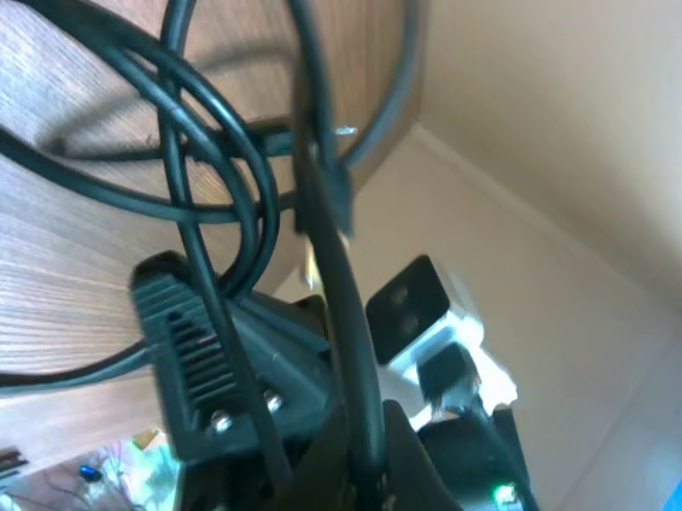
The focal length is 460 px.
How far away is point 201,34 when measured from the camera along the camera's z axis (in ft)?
1.113

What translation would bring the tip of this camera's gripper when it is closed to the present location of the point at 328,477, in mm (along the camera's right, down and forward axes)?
(-7, -4, -33)

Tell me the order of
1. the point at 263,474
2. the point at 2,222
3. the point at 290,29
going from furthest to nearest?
the point at 290,29 > the point at 2,222 > the point at 263,474

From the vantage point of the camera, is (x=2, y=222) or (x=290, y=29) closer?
(x=2, y=222)

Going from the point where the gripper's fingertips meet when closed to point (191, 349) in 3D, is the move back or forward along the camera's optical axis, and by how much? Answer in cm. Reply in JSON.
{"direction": "forward", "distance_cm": 6.9}

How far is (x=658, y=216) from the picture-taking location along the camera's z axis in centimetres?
66.0

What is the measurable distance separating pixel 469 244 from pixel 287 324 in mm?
764

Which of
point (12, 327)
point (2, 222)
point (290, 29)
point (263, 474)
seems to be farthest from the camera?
point (290, 29)

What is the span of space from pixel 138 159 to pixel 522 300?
72.3cm

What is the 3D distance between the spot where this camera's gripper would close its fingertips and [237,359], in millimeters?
74

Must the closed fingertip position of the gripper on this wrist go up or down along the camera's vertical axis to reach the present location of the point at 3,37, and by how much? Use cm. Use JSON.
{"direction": "up", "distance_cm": 14.3}

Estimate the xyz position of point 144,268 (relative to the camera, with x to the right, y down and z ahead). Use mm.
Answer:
(-64, 4, 156)

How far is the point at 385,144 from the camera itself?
2.875 ft

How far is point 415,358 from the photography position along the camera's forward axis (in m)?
0.181

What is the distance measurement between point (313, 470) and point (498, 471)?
0.614ft

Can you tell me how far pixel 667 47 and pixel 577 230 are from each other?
0.474 m

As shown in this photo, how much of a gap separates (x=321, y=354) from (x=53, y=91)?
231 millimetres

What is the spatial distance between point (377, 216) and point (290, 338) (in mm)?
760

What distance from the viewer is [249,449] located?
0.175 metres

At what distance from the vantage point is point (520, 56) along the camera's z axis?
1.894 feet

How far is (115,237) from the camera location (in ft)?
1.360

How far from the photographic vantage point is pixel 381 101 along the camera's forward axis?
2.289ft

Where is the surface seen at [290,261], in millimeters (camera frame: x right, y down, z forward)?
(-92, 12, 864)

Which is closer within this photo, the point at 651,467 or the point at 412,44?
the point at 412,44

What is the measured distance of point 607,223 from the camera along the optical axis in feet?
2.538

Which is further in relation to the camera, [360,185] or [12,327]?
[360,185]

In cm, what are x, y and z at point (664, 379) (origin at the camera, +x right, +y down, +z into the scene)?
(59.0, 22.7, 79.6)
